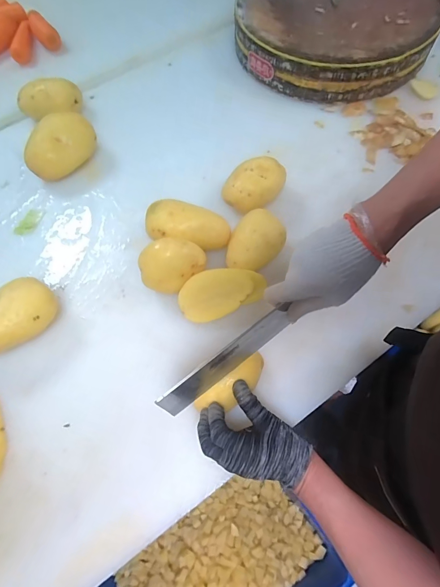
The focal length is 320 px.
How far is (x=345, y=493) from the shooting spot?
0.334 meters

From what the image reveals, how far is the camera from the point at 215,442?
0.359 metres

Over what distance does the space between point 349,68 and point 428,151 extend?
1.490ft

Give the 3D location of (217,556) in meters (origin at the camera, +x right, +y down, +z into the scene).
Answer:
(-0.007, 0.755, 0.929)

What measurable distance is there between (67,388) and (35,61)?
31.46 inches

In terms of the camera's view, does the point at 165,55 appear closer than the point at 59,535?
No

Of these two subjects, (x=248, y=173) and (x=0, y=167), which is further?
(x=0, y=167)

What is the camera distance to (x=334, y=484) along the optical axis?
13.50 inches

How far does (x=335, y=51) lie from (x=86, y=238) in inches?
24.68

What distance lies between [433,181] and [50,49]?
95.4cm

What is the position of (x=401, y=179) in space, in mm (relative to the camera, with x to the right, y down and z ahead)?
(177, -111, 315)

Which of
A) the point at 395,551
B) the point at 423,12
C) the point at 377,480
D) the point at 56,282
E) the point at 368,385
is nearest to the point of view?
the point at 395,551

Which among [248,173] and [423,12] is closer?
[248,173]

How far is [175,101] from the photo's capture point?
74.8 centimetres

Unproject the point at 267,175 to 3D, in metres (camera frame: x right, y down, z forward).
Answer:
(0.078, -0.194, 0.534)

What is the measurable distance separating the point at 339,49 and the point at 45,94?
0.607m

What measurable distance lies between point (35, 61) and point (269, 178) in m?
0.689

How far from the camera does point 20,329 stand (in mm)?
433

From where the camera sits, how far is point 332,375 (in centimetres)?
45.4

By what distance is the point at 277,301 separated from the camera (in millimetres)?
356

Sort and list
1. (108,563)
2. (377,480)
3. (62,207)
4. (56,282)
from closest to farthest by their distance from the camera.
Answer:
(108,563), (377,480), (56,282), (62,207)

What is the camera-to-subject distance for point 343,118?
68.7cm

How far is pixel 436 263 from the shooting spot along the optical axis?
0.518m
